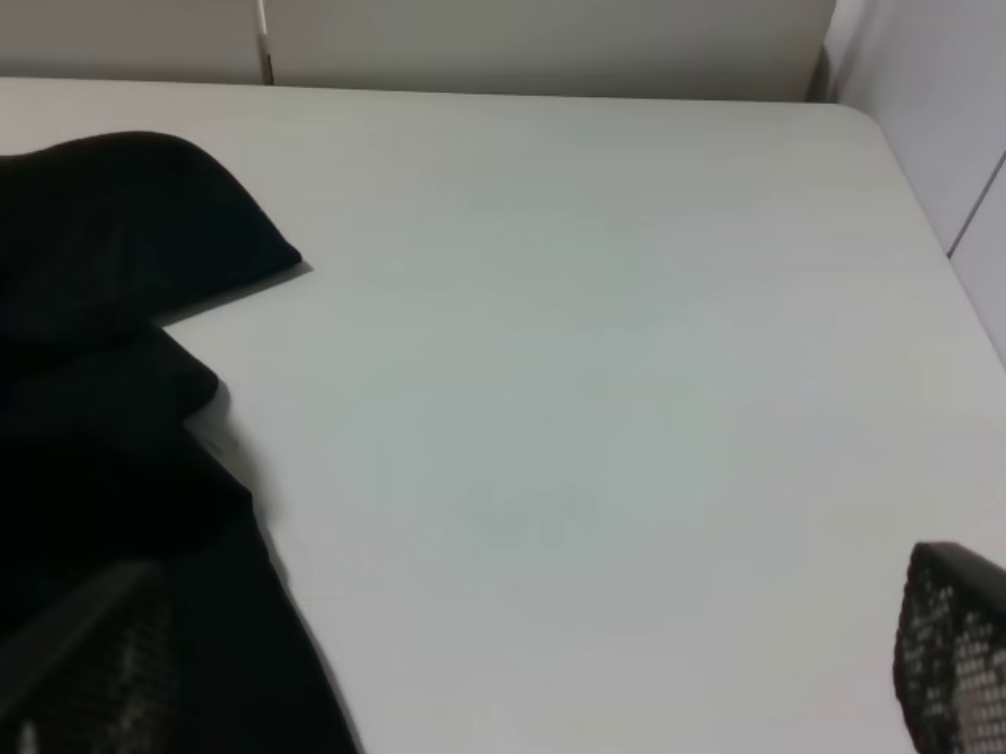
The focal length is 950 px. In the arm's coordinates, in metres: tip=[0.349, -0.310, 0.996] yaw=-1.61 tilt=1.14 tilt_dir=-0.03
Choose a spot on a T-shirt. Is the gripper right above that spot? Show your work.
T-shirt: pixel (93, 395)
Spot straight below the gripper: below the image
Gap right in the image ~ -0.191 m
Gap up in the image ~ 0.248 m
Image right, in the arm's axes = (cos(yaw), sin(yaw)) = (cos(-1.61), sin(-1.61)) = (-0.039, -0.999)
Image up, in the arm's axes = (-sin(yaw), cos(yaw)) = (0.999, -0.039)
Move = gap right * image right + gap up * image up = -0.191 * (-0.039, -0.999) + 0.248 * (0.999, -0.039) = (0.255, 0.181) m
New position = tip + move = (0.349, -0.310) + (0.255, 0.181) = (0.604, -0.129) m
Distance to move = sqrt(0.255**2 + 0.181**2) = 0.313 m
Lined up (within 0.02 m)? 0.313 >= 0.02, so no
